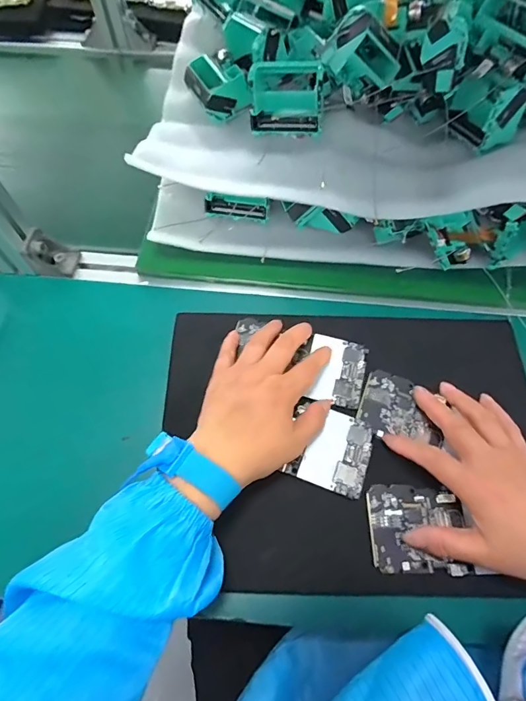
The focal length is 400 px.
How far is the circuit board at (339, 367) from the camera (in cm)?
38.1
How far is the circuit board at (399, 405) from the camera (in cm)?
36.8
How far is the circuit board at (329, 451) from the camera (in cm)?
34.7
